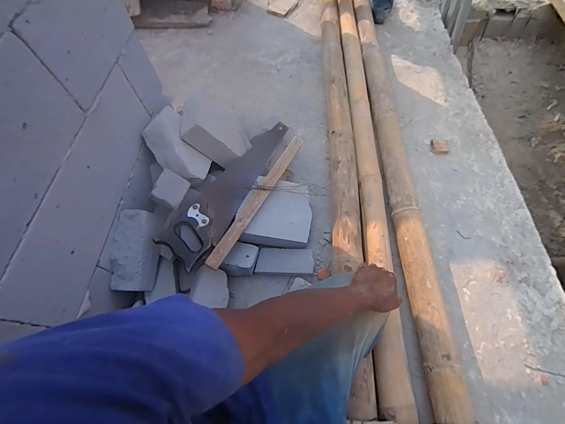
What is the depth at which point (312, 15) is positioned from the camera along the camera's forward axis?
1.49 m

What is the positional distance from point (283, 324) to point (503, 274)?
0.81m

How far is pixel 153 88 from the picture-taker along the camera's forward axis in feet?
3.11

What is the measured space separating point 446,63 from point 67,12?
139.8 centimetres

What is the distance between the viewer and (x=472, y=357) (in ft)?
2.52

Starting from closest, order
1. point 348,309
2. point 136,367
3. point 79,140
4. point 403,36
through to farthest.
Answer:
point 136,367 → point 348,309 → point 79,140 → point 403,36

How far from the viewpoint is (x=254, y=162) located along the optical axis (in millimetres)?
944

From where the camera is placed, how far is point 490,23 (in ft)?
4.92

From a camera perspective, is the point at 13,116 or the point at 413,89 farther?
the point at 413,89

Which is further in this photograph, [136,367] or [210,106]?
[210,106]

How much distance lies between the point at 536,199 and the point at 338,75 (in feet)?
4.83

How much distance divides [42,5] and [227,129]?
0.50 metres

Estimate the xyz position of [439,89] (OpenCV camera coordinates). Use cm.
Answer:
(66.6, -52.1, 121.3)

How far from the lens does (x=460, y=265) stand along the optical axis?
883mm

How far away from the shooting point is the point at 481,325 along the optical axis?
804 millimetres

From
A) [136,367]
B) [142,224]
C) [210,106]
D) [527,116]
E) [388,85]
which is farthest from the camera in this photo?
[527,116]

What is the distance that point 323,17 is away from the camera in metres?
1.32

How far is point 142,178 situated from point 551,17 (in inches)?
83.36

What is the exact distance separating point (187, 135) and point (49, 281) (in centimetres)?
46.9

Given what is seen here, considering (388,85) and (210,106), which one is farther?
(388,85)

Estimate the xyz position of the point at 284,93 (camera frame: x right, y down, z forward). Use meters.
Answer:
(0.009, -0.512, 1.274)

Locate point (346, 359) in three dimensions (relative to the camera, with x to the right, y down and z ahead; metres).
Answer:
(0.119, 0.271, 0.562)

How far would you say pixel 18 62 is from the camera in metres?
0.51
